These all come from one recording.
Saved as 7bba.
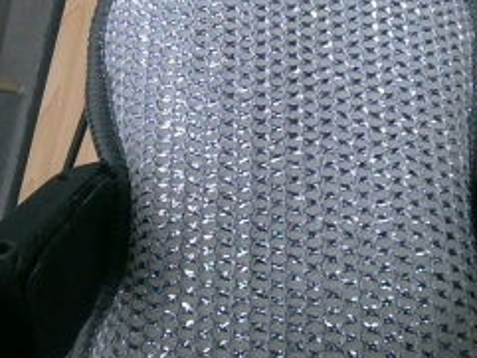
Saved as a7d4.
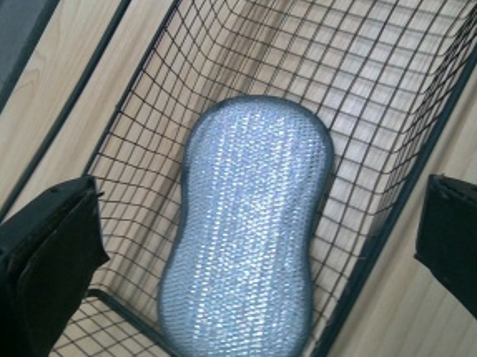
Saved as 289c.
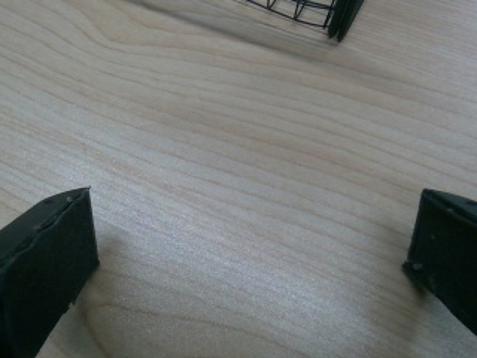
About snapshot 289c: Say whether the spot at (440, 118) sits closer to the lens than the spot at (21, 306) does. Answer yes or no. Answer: no
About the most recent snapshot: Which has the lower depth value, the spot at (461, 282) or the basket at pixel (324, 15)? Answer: the spot at (461, 282)
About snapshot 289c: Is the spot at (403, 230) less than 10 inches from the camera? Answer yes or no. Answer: yes
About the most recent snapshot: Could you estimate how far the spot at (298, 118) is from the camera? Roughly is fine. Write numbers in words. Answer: five inches
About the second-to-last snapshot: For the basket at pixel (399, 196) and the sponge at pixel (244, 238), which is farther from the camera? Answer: the sponge
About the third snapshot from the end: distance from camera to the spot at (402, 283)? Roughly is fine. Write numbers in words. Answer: three inches
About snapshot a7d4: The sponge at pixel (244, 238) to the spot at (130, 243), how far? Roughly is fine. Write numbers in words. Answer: four inches
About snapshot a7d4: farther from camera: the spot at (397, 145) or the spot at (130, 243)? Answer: the spot at (130, 243)
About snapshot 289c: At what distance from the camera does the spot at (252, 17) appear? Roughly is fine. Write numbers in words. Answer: six inches
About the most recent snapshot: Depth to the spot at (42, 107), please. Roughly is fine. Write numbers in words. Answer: five inches
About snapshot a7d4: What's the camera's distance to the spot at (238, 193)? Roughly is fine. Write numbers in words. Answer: nine inches
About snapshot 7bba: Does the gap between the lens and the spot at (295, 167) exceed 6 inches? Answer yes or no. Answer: no
